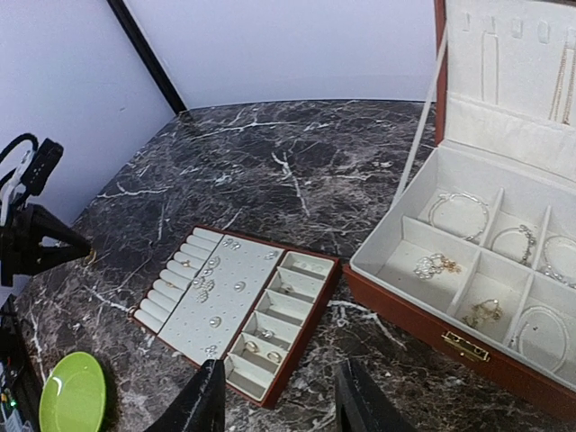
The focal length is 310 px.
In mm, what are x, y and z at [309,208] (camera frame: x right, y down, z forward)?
(37, -10, 387)

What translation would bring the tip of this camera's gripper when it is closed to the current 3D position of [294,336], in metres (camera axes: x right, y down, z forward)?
(0.013, 0.055, 0.168)

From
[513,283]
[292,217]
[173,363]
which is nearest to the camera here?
[513,283]

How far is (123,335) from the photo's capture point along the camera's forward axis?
35.2 centimetres

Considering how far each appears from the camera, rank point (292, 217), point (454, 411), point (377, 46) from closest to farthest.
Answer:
1. point (454, 411)
2. point (292, 217)
3. point (377, 46)

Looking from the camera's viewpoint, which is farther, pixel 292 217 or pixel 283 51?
pixel 283 51

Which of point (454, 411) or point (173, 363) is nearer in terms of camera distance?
point (454, 411)

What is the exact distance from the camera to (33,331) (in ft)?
1.402

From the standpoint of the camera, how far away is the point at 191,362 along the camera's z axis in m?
0.270

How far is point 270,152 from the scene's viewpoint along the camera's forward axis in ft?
1.663

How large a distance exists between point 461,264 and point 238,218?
28.7cm

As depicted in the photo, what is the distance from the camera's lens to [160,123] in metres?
0.858

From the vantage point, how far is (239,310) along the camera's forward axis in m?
0.293

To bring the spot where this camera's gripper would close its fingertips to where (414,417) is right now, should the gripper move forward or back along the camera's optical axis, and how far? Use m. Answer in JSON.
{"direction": "forward", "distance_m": 0.097}

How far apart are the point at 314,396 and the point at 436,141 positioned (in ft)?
0.918

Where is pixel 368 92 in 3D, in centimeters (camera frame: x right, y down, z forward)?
(16.7, -23.4, 53.4)

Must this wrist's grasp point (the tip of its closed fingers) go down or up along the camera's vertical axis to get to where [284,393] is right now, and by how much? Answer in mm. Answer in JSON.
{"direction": "down", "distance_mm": 105}

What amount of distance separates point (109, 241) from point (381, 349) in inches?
19.49

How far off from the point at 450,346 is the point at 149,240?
1.439 ft

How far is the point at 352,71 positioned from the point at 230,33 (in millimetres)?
281

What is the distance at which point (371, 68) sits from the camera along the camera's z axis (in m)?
0.495

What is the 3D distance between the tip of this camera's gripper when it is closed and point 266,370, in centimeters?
17.5

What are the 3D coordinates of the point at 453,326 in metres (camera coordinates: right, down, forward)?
(0.118, 0.075, 0.179)

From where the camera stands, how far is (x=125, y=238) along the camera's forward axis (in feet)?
1.646

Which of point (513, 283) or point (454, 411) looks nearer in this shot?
point (454, 411)

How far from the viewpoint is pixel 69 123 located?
635mm

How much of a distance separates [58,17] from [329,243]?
834 millimetres
